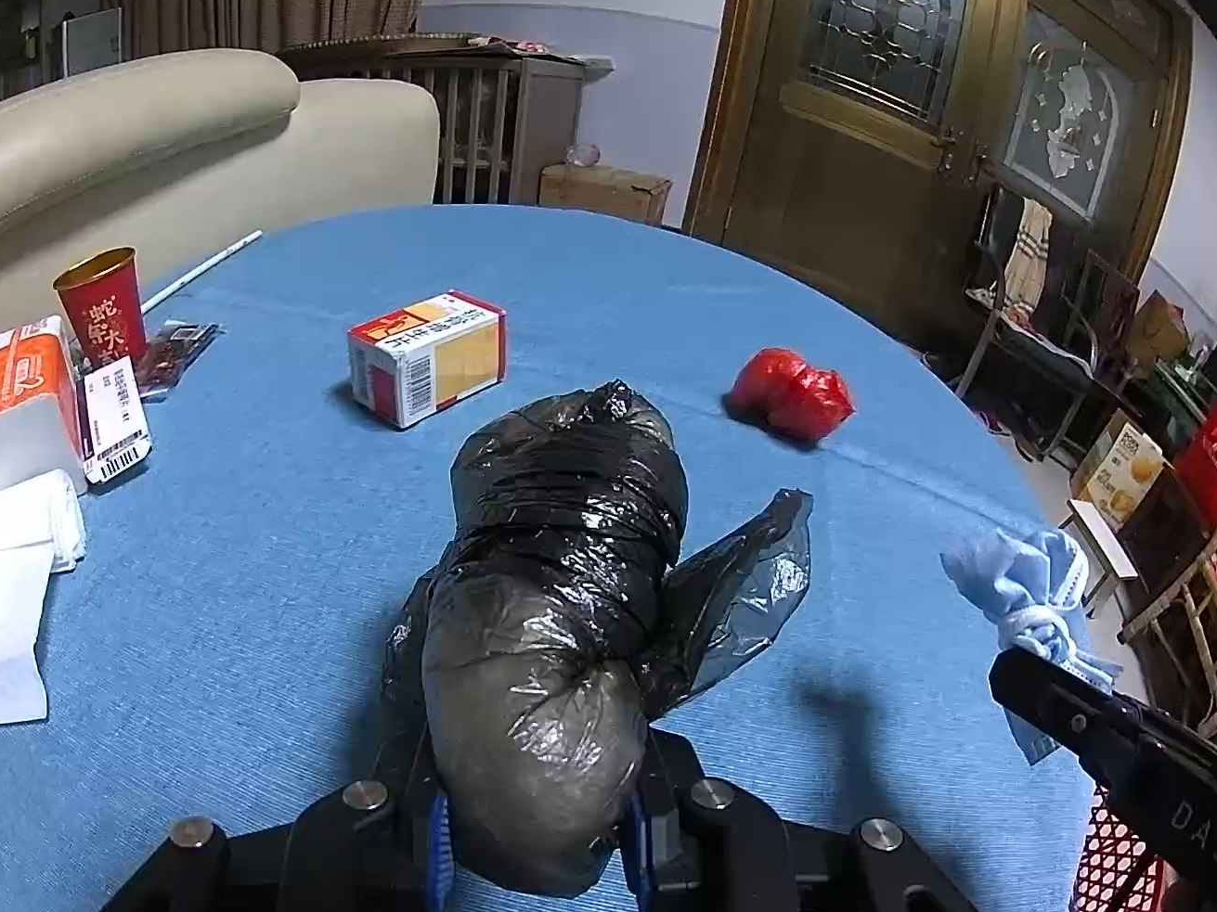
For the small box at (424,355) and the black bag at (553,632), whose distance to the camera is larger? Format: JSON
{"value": "small box"}
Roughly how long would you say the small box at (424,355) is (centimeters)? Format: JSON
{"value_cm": 9.4}
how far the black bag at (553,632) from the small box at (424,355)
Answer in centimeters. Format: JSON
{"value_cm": 22.8}
